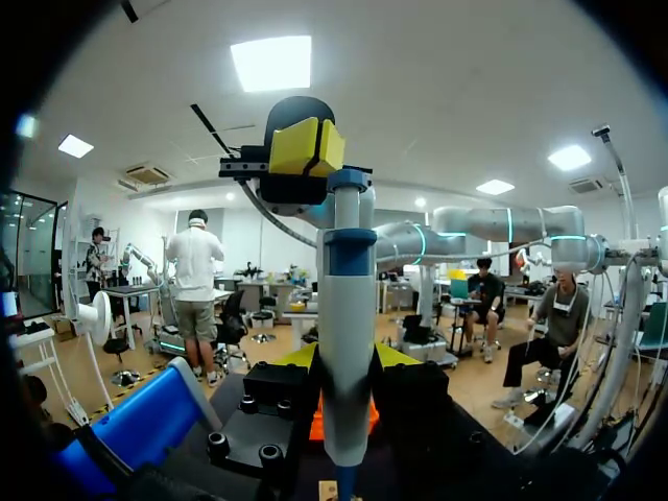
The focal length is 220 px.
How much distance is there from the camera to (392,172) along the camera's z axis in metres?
3.490

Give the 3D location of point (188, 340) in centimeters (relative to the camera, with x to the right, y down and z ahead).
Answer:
(-145.3, 74.3, 159.6)

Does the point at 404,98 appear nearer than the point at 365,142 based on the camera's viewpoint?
Yes

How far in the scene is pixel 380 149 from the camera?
2.711 meters

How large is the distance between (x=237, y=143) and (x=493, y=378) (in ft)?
13.186

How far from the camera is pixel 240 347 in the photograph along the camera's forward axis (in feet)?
8.505

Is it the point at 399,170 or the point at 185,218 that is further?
the point at 185,218

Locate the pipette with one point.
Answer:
[347, 314]

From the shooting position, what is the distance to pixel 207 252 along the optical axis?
5.331 feet

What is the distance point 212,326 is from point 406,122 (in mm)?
2820

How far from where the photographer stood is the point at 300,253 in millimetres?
5161

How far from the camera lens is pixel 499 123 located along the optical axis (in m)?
1.602

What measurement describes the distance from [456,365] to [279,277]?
348.7cm

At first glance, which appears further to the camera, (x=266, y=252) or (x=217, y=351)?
(x=266, y=252)

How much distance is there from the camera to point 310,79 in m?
1.337

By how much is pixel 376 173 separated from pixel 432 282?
2121 millimetres

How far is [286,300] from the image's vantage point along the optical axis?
3.934 metres

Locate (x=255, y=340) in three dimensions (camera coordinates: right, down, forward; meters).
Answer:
(-1.281, 1.148, 2.868)
